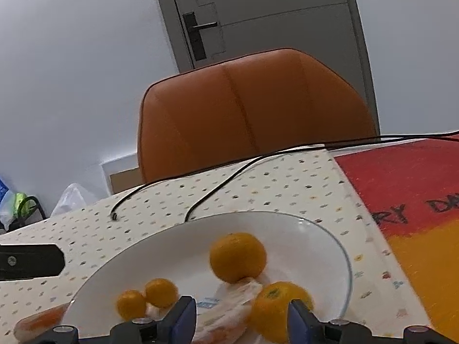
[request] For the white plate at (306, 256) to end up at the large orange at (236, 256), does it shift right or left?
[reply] Left.
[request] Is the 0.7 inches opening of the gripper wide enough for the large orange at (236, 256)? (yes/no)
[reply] No.
